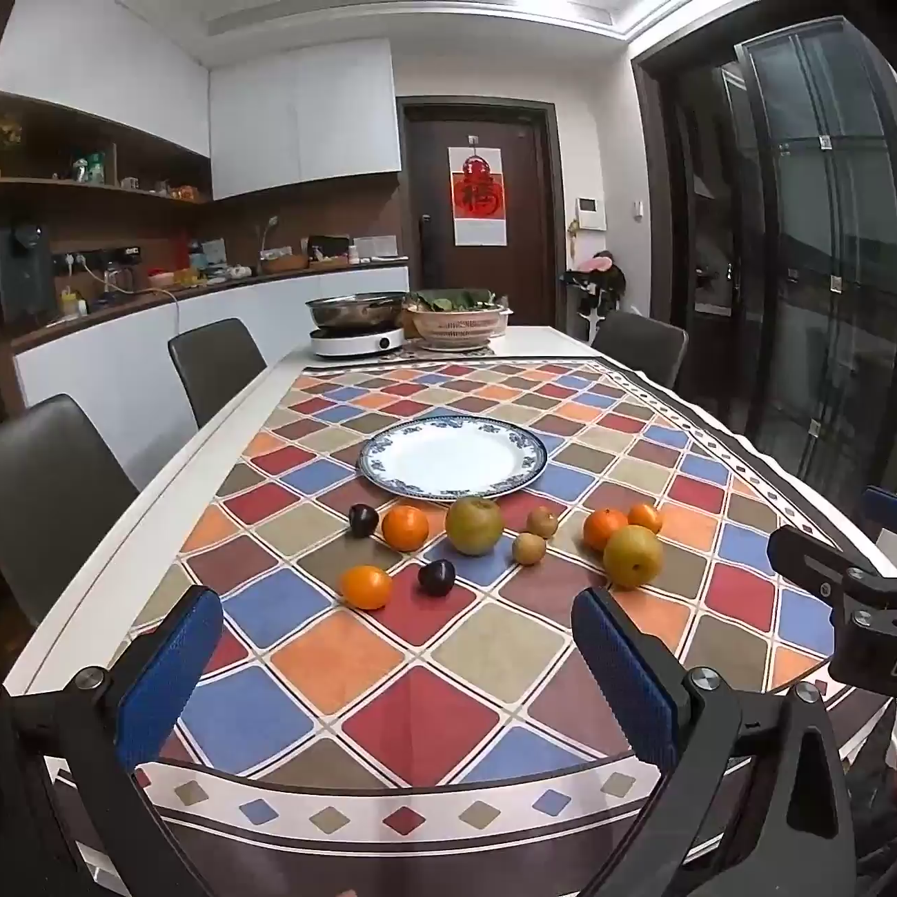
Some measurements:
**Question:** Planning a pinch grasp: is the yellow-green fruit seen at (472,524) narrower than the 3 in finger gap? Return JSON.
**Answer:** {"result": true}

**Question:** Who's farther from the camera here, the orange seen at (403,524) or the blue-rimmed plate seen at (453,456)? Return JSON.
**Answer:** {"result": "blue-rimmed plate"}

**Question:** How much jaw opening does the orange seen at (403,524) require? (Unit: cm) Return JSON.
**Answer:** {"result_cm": 3.9}

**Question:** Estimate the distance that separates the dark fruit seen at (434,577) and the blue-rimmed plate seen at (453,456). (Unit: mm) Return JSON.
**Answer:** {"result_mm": 229}

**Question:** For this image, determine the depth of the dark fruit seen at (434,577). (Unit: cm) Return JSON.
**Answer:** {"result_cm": 30.2}

